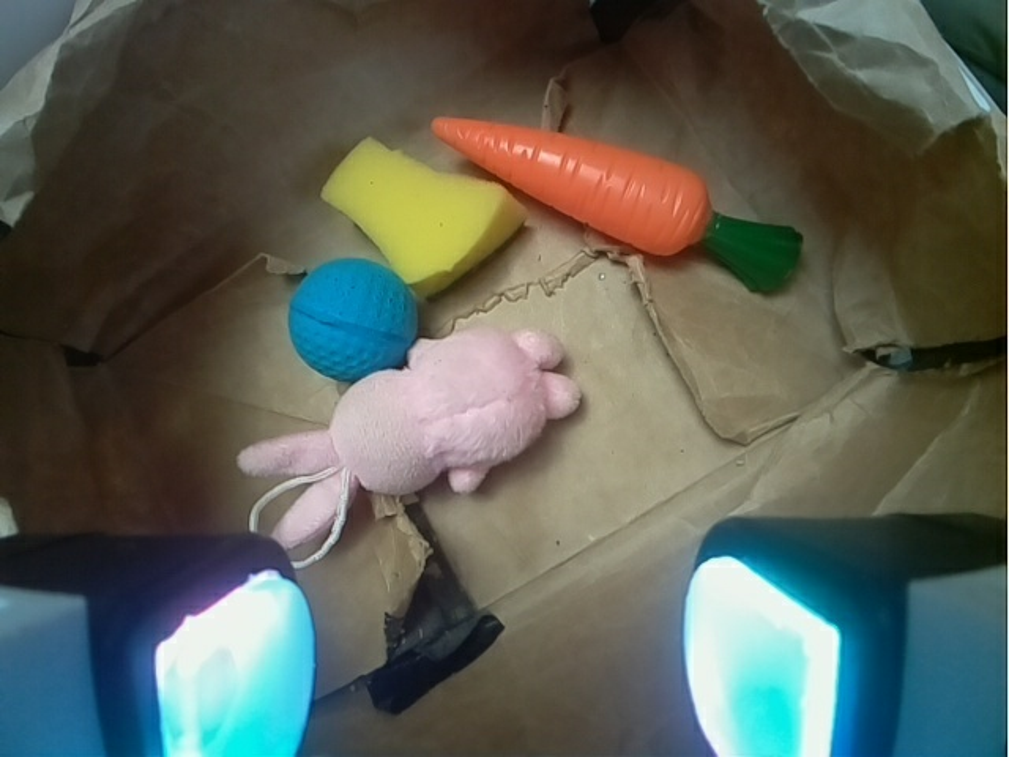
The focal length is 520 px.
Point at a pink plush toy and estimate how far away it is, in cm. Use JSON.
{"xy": [443, 423], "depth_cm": 15.0}
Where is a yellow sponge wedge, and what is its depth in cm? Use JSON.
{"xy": [423, 213], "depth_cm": 17.0}
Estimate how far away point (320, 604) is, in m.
0.179
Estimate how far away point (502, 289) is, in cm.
19.3
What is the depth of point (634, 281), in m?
0.181
